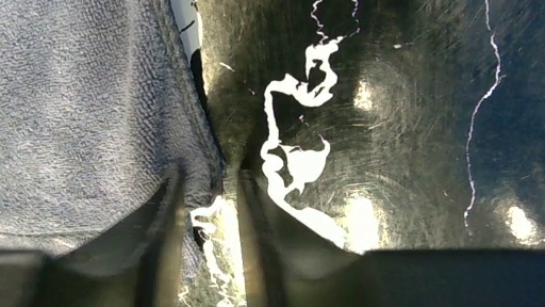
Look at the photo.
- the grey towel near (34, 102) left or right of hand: left
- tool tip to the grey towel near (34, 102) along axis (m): 0.018
